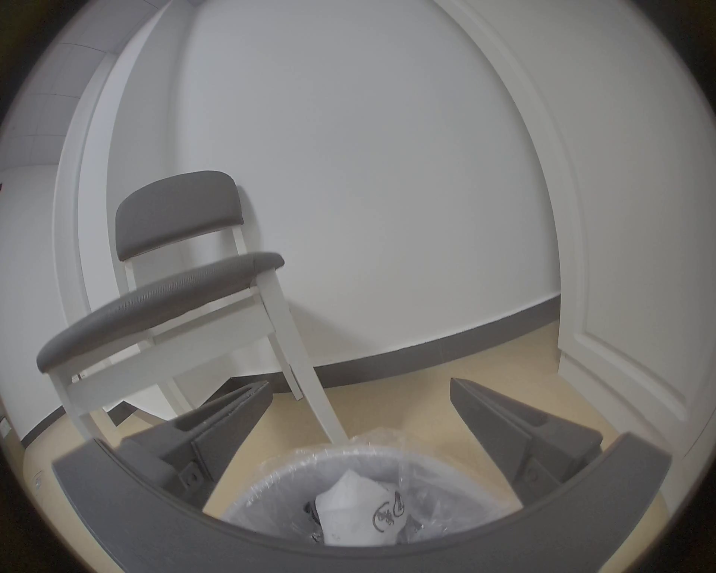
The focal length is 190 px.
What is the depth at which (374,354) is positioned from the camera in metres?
0.560

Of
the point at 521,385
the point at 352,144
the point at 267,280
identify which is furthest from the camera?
the point at 352,144

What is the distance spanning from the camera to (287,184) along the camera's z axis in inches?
18.96

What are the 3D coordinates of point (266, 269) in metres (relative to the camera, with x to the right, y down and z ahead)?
(-0.102, -0.020, 0.201)

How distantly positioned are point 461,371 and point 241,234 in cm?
73.9

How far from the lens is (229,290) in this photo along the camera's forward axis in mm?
178

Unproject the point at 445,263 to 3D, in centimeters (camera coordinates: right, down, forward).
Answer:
(23.1, -6.1, 48.2)

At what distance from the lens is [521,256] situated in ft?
1.469

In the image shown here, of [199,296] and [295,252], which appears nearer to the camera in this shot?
[199,296]

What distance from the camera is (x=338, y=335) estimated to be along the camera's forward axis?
0.564m

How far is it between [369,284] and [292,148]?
0.443 meters

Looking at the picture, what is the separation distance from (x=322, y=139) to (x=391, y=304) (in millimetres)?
493

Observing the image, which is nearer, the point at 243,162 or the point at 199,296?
the point at 199,296

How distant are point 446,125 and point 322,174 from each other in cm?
36.3

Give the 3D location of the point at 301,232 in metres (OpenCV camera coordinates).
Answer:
(-0.157, -0.148, 0.509)

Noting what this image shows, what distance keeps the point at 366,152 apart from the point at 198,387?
899 mm

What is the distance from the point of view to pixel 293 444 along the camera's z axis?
397 mm

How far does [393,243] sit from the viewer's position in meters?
0.487

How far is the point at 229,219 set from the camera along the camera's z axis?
0.458 metres

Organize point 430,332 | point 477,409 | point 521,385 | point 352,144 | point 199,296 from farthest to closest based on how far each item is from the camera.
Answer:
point 430,332, point 352,144, point 521,385, point 199,296, point 477,409

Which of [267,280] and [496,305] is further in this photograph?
[496,305]

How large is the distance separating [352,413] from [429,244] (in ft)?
1.627

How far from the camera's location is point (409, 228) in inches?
18.64
